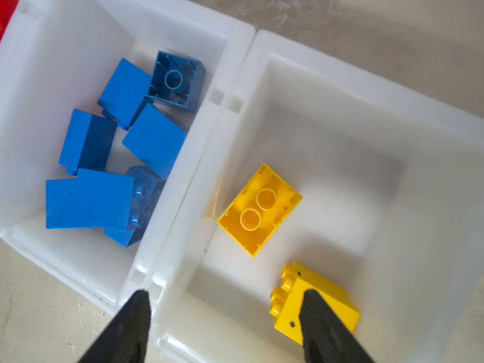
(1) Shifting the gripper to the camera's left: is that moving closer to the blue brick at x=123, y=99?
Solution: yes
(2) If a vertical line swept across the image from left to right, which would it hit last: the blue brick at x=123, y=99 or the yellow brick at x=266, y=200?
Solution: the yellow brick
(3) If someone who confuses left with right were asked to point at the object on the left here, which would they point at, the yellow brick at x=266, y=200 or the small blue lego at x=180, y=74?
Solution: the yellow brick
